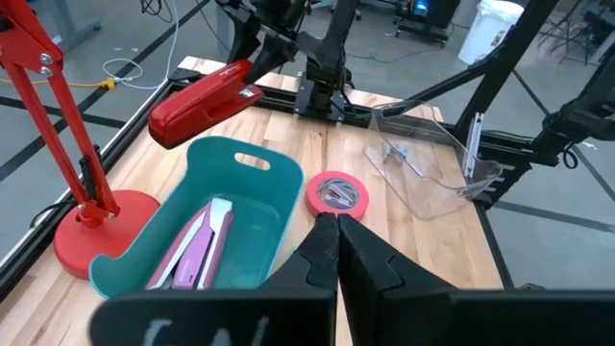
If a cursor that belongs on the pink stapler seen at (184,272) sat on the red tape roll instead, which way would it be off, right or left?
Right.

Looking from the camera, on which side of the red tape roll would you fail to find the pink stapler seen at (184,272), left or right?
Right.

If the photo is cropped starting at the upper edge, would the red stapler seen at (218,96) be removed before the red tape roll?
Yes.

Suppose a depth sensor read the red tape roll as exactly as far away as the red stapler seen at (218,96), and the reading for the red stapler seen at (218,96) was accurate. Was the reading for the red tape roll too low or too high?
Too low.

